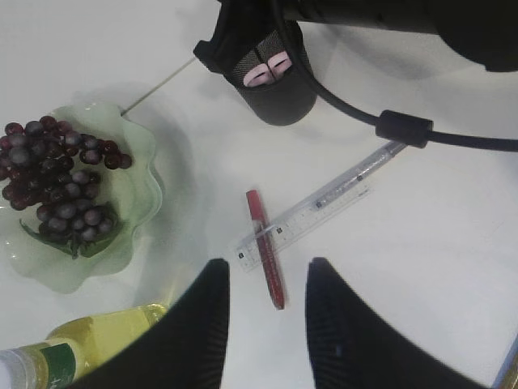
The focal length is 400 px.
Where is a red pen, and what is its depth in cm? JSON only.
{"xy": [266, 247], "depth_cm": 42.7}
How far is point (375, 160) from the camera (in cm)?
41.5
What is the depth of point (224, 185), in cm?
46.5
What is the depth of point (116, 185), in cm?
50.5
